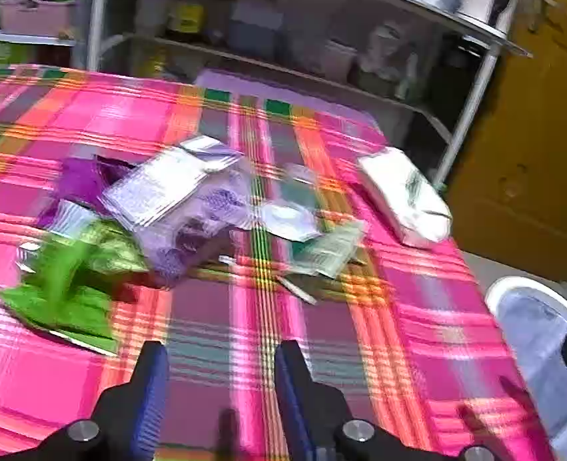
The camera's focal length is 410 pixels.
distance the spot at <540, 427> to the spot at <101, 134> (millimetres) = 425
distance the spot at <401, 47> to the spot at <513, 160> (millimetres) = 520
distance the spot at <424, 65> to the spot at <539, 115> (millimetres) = 439
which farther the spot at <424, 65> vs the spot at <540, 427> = spot at <424, 65>
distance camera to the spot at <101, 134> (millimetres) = 341
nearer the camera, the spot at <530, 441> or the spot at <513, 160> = spot at <530, 441>
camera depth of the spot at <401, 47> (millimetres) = 1185
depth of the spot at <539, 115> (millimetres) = 1115
